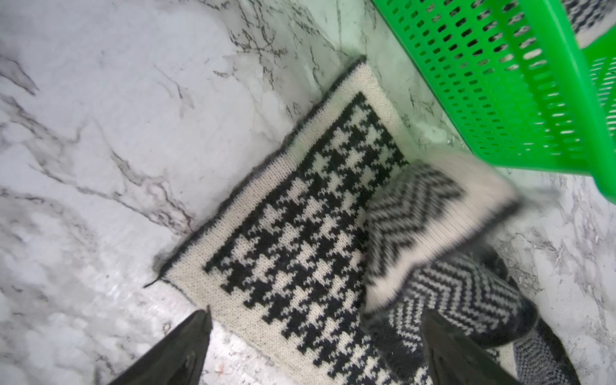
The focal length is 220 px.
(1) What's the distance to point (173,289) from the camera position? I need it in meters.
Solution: Maybe 0.133 meters.
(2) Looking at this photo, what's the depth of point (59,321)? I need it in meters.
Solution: Roughly 0.115 meters.
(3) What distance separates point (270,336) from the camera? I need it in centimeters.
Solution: Somewhere near 15.5 centimeters.
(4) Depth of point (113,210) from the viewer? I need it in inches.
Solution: About 4.8 inches.
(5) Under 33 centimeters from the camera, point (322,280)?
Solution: Yes.
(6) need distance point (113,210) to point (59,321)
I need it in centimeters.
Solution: They're about 6.0 centimeters apart.
